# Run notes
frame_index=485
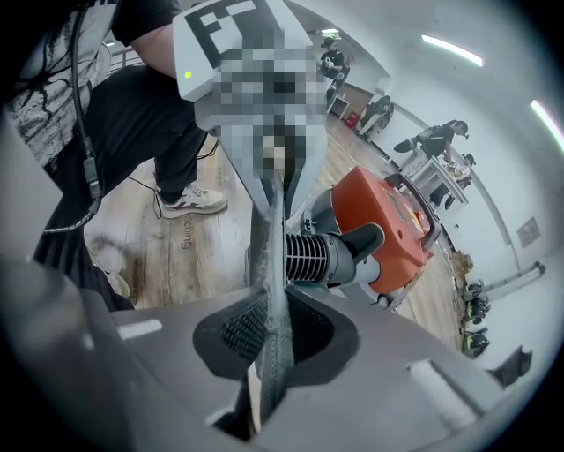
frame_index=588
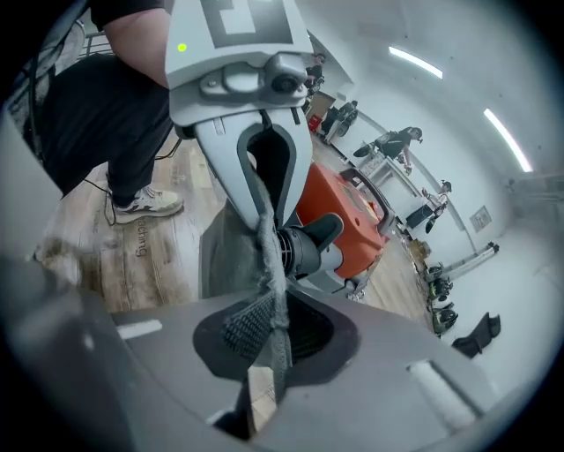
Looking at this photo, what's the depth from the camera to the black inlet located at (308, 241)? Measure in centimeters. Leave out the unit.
14.7
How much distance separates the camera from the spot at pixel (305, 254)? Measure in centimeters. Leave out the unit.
14.0
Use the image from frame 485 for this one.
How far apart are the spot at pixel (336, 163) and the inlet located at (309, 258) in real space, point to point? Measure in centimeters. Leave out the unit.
146.0
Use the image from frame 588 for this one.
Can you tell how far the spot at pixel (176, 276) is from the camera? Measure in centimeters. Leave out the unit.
34.1
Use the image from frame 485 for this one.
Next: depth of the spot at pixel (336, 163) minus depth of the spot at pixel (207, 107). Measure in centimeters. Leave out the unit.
123.1
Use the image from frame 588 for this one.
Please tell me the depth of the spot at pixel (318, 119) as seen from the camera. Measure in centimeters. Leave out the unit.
377.2
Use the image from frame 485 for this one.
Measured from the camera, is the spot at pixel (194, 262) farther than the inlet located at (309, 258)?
Yes
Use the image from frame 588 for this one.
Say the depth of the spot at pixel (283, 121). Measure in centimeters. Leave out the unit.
9.1
